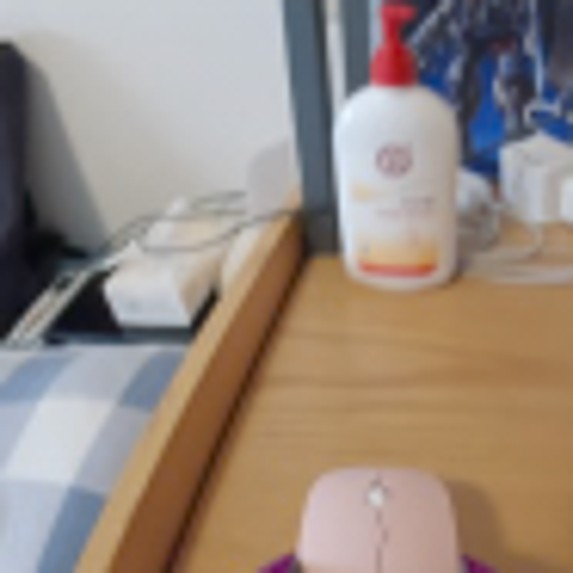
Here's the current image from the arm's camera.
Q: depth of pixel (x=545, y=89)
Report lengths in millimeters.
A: About 453 mm.
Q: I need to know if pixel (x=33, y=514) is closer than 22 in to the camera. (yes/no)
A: yes
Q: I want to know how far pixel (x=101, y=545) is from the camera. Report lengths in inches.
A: I'd say 8.6 in.
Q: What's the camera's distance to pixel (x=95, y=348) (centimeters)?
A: Depth: 49.7 cm.
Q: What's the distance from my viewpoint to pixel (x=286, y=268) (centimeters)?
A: 42.9 cm or so.
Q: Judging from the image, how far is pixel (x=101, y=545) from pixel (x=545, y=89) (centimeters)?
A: That's roughly 51.1 cm.
